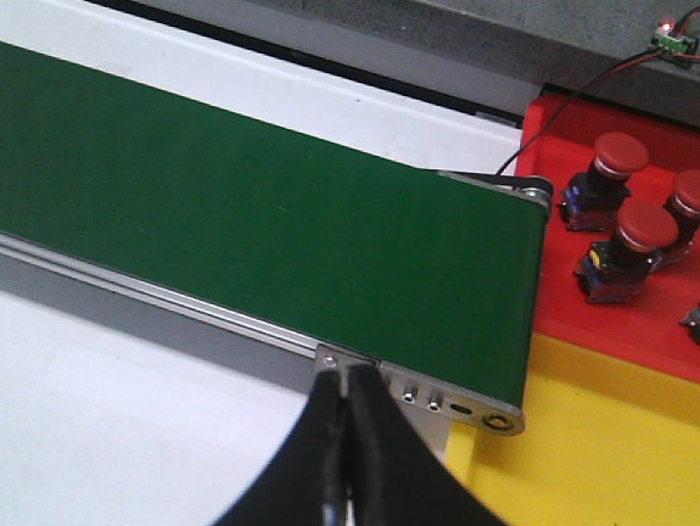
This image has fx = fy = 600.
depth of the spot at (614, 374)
38.5 cm.
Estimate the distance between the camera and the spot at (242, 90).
53.7 cm.
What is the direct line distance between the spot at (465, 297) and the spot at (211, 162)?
18.1 cm.
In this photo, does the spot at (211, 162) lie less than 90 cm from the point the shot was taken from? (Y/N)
Y.
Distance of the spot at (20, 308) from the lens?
38.5 cm.
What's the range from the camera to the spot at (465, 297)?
34.6 cm.
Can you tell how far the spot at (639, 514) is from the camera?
35.3 cm.
